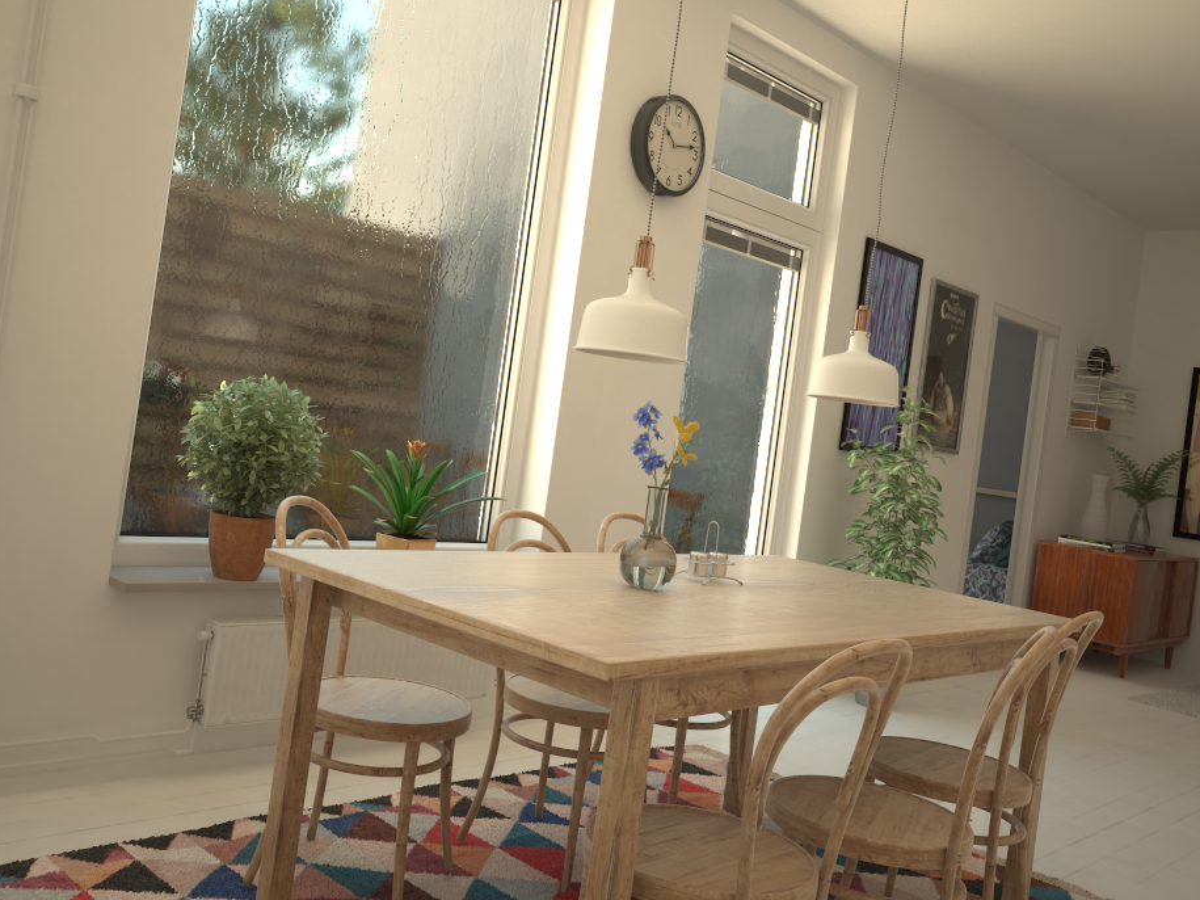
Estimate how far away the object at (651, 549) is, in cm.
242.7
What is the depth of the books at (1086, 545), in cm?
701.5
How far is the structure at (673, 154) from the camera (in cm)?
431.6
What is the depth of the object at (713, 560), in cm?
267.2
